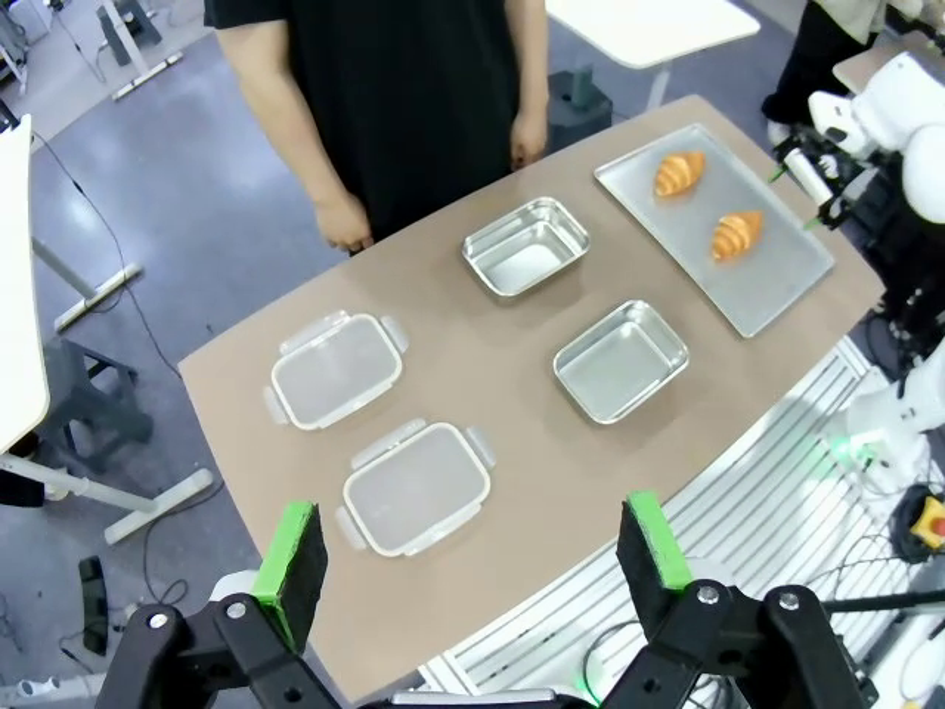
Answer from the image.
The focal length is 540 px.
[request] Give your best guess for how wide the plastic lid at (349, 365) is.
[reply] 7.4 in
[request] Compute the depth of the croissant at (740, 229) in camera coordinates.
[reply] 32.8 in
[request] Give the depth of the bread at (681, 169) relative to the camera.
[reply] 34.9 in
[request] Quick one: depth of the tray at (756, 287)?
[reply] 33.2 in
